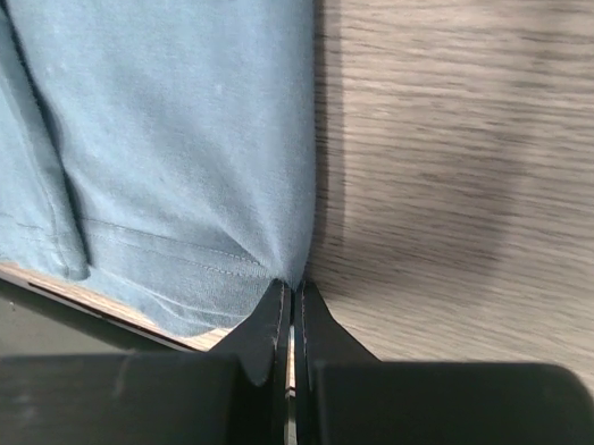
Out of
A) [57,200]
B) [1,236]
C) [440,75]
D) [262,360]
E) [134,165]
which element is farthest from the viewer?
[1,236]

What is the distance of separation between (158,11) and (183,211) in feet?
0.205

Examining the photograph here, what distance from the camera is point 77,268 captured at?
20.0 centimetres

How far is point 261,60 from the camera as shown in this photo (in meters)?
0.119

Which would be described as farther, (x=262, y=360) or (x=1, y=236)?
(x=1, y=236)

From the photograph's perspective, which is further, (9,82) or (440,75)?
(9,82)

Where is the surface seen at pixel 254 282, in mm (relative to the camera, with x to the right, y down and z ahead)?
(-14, 20, 151)

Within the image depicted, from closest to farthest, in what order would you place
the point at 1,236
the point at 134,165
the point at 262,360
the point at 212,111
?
the point at 262,360 < the point at 212,111 < the point at 134,165 < the point at 1,236

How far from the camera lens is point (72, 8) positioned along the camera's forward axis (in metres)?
0.147

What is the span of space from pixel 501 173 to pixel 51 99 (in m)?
0.160

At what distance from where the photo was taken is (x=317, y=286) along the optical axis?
0.487 ft

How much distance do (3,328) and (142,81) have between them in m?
0.225

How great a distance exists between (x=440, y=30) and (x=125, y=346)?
0.645ft

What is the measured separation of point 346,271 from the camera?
14.1 cm

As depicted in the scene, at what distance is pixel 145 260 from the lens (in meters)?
0.177

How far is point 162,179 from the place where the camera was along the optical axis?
15.4cm

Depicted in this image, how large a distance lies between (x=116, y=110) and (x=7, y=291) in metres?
0.175

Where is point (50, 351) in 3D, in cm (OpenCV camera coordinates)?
(-14.7, 7.7, 26.2)

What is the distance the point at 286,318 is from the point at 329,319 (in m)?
0.012

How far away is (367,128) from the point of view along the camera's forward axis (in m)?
0.120

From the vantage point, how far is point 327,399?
0.111 feet

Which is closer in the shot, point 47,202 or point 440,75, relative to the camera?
point 440,75

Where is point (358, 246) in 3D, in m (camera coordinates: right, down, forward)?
(0.019, 0.007, 0.135)
